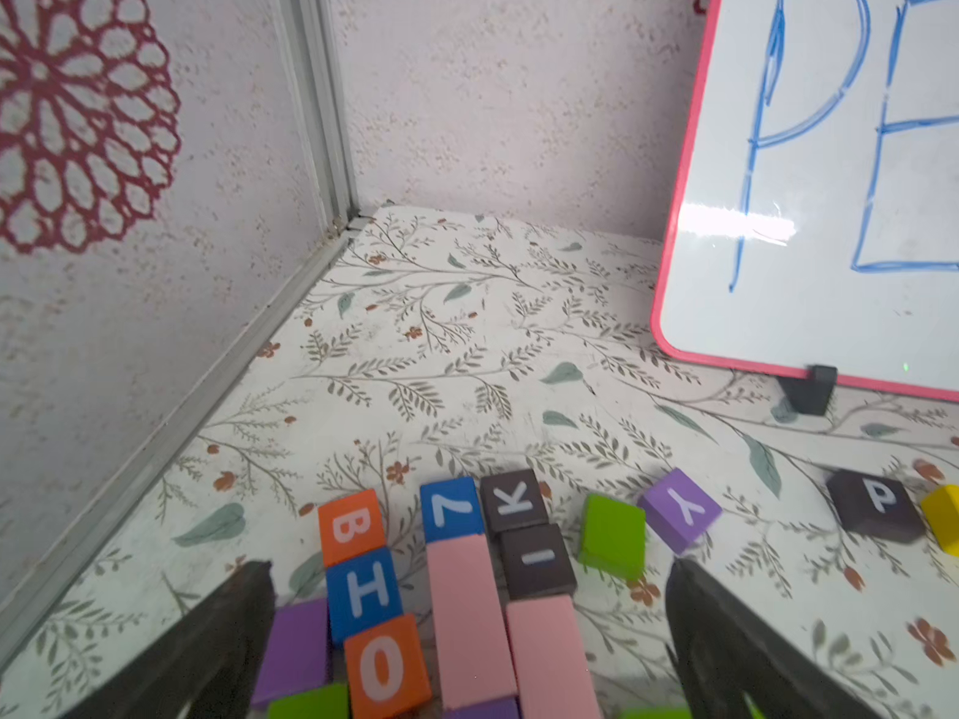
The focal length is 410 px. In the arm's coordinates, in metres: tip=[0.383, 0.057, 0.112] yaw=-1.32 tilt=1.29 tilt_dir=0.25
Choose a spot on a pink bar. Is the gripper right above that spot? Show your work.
Pink bar: pixel (474, 659)
Going straight down, the gripper lands at: (480, 680)
Gap right in the image ~ -0.002 m
Gap up in the image ~ 0.007 m
Image right, in the arm's axes = (cos(yaw), sin(yaw)) = (cos(-1.32), sin(-1.32)) = (0.248, -0.969)
Image up, in the arm's axes = (-sin(yaw), cos(yaw)) = (0.969, 0.248)
Move = gap right * image right + gap up * image up = -0.002 * (0.248, -0.969) + 0.007 * (0.969, 0.248) = (0.006, 0.004) m
New position = tip + move = (0.383, 0.057) + (0.006, 0.004) = (0.389, 0.061) m
Length of the move = sqrt(0.006**2 + 0.004**2) = 0.007 m
Lined up (within 0.02 m)? 0.007 < 0.02, so yes
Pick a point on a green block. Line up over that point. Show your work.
Green block: pixel (613, 521)
Going straight down, the gripper lands at: (480, 680)
Gap right in the image ~ 0.067 m
Gap up in the image ~ 0.061 m
Image right, in the arm's axes = (cos(yaw), sin(yaw)) = (cos(-1.32), sin(-1.32)) = (0.248, -0.969)
Image up, in the arm's axes = (-sin(yaw), cos(yaw)) = (0.969, 0.248)
Move = gap right * image right + gap up * image up = 0.067 * (0.248, -0.969) + 0.061 * (0.969, 0.248) = (0.076, -0.050) m
New position = tip + move = (0.383, 0.057) + (0.076, -0.050) = (0.459, 0.007) m
Length of the move = sqrt(0.076**2 + (-0.050)**2) = 0.091 m
Lined up before moving (within 0.02 m)? 0.091 >= 0.02, so no
